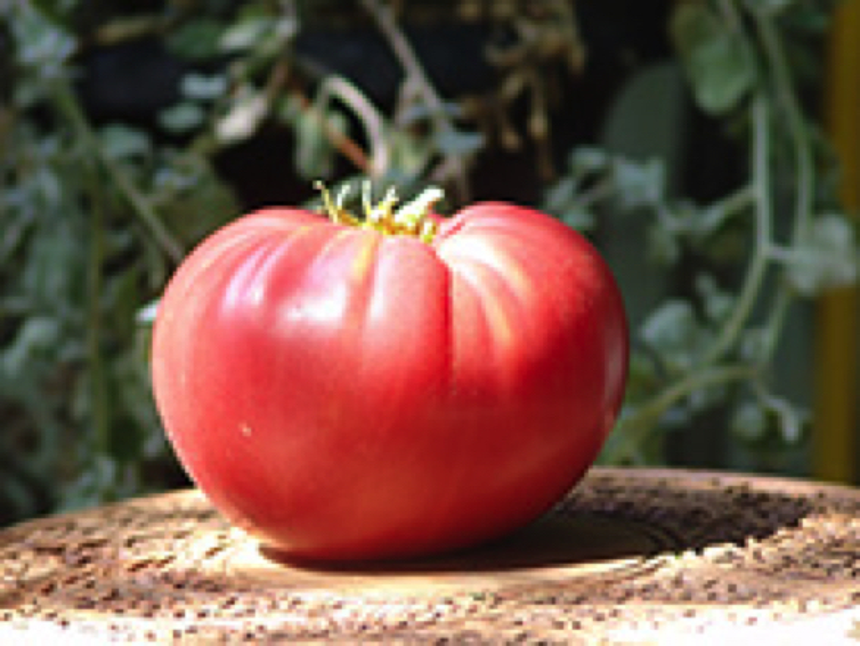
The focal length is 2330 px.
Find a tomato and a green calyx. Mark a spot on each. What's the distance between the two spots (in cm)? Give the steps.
Tomato: at (391, 372), depth ≈ 47.1 cm
Green calyx: at (386, 212), depth ≈ 50.2 cm
Gap across the image ≈ 3.4 cm
Depth gap = 50.2 − 47.1 = 3.1 cm
Total distance = √(gap across the image² + depth gap²) = √(3.4² + 3.1²) = 4.6 cm
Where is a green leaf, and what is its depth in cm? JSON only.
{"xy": [824, 256], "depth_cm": 82.4}
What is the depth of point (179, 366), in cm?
49.1
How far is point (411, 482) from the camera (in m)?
0.477
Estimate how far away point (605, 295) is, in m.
0.501
